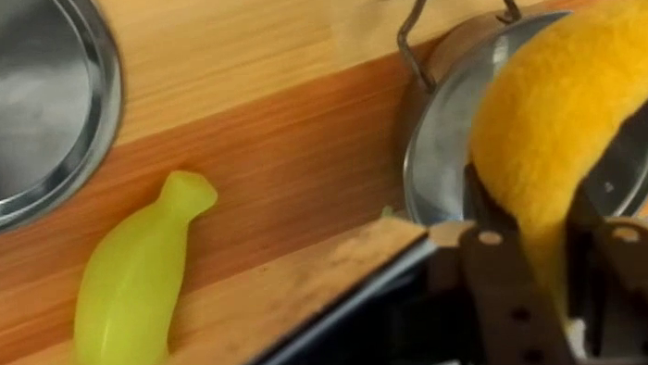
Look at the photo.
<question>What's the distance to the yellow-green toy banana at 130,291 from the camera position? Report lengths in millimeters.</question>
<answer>219 millimetres</answer>
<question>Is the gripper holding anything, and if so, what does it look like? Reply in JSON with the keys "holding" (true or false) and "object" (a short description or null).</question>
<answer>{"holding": true, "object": "fuzzy yellow-orange object"}</answer>
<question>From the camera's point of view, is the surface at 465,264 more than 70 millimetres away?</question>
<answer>yep</answer>
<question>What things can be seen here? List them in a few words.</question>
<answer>Toy banana, metal lid, metal pot, fuzzy yellow-orange object, gripper, wooden surface</answer>
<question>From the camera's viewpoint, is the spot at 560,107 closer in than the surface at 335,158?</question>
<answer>yep</answer>
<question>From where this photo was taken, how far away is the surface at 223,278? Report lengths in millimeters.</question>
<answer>254 millimetres</answer>
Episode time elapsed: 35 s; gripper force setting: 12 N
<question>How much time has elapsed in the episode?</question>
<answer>35 seconds</answer>
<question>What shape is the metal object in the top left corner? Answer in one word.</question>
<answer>Round</answer>
